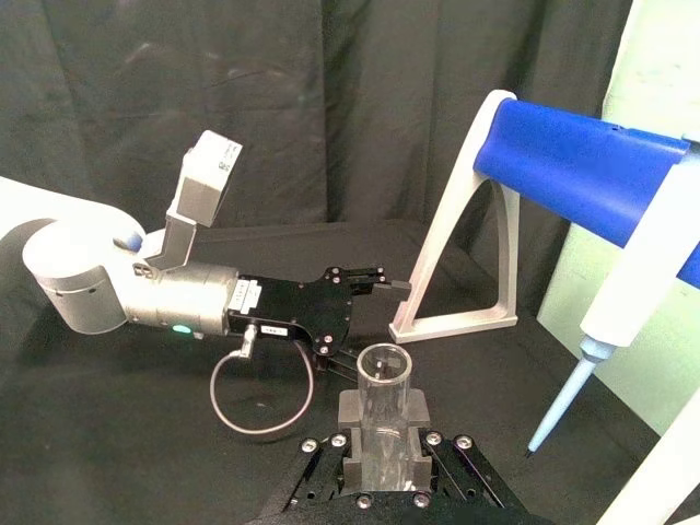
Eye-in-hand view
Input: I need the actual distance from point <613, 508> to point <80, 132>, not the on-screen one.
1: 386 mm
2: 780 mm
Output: 2
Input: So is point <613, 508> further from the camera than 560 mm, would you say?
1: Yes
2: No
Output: 2
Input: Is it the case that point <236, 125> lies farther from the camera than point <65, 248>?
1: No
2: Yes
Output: 2
